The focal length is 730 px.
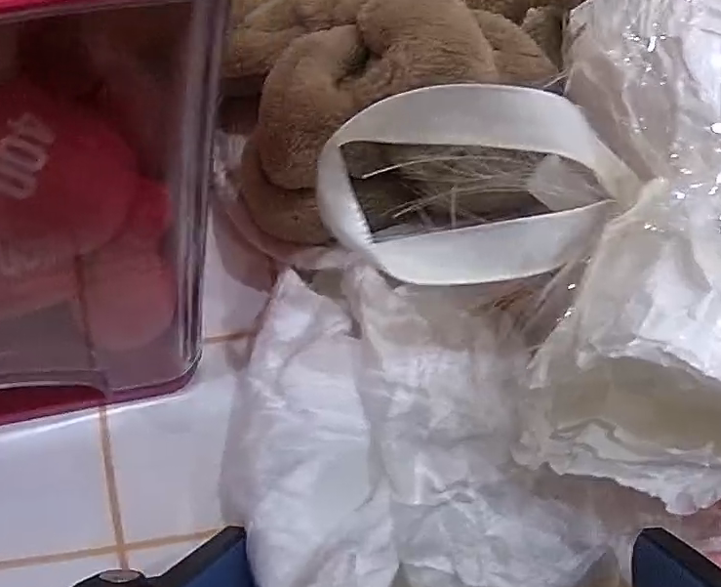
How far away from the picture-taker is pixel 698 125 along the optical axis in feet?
0.442

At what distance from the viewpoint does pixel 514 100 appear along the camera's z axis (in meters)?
0.143

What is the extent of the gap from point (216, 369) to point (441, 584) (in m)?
0.081

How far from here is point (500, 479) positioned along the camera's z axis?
0.140 metres

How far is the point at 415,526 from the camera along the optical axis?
13.4 cm

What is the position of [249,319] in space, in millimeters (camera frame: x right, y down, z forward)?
(-28, 6, 183)

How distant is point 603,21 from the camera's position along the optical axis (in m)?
0.153

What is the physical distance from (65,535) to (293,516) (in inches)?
2.36

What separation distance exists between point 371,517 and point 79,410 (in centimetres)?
7.9

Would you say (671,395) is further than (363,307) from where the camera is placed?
No

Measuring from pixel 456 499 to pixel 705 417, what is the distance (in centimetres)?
5.1

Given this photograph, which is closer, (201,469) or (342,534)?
(342,534)

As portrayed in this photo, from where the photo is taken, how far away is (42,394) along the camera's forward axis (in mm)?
160

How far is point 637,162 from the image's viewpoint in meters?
0.140

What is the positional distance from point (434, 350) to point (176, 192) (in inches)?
2.49

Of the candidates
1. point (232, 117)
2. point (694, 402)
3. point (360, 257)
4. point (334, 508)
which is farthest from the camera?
point (232, 117)

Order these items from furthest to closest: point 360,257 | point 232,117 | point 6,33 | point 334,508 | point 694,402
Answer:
point 232,117, point 360,257, point 334,508, point 694,402, point 6,33

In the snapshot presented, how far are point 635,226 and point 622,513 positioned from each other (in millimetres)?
61

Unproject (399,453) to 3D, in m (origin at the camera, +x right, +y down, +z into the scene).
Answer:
(0.008, 0.032, 0.142)

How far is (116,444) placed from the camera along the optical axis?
0.166 metres

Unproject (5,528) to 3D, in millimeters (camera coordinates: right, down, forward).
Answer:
(-85, 52, 150)

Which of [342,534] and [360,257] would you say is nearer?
[342,534]

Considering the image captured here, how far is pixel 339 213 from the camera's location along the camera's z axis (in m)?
0.156
